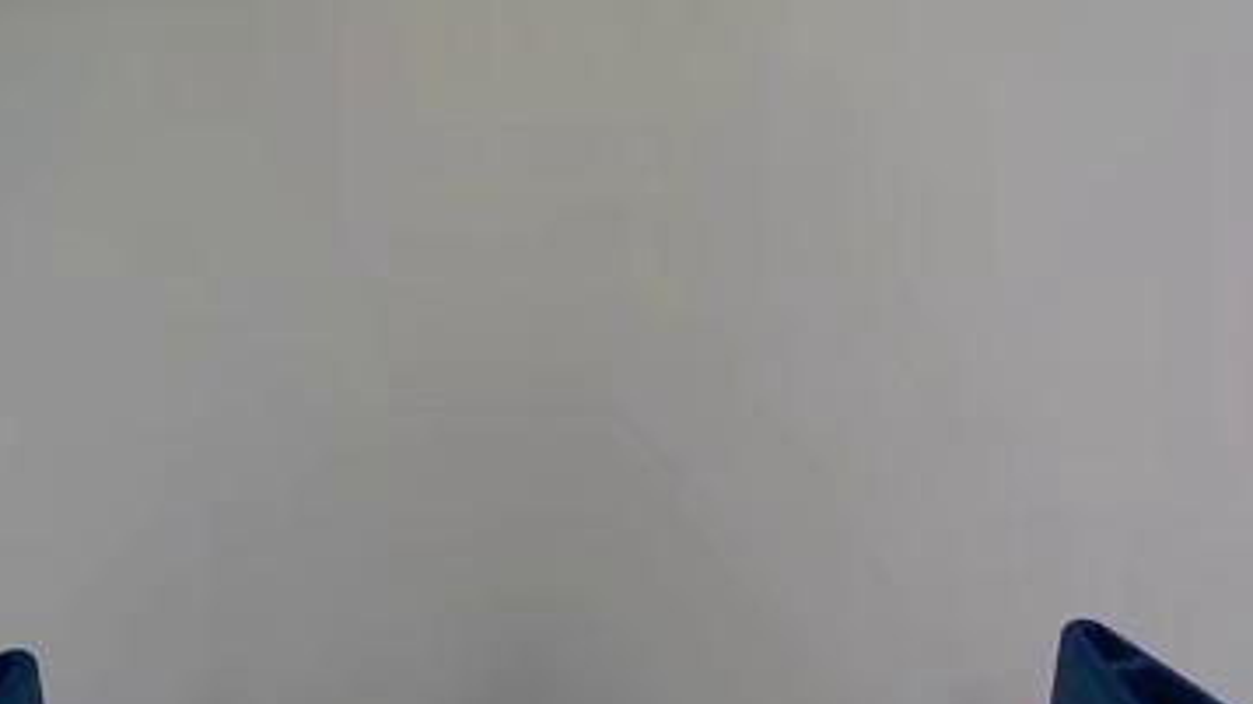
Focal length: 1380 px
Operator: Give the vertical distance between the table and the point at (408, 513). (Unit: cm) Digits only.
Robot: 0
